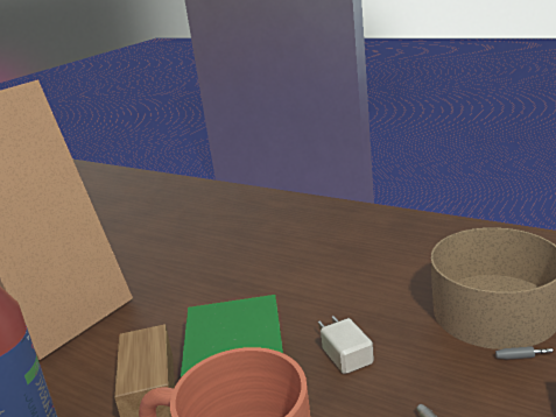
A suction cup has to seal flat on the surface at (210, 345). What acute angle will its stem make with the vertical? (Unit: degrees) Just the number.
0

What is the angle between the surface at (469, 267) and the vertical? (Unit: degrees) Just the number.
2

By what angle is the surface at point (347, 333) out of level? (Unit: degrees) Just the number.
0

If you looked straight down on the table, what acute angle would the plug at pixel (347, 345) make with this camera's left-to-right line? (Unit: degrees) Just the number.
68

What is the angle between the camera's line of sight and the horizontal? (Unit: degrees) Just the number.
25

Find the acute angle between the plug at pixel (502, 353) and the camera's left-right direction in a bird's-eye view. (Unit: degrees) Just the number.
3

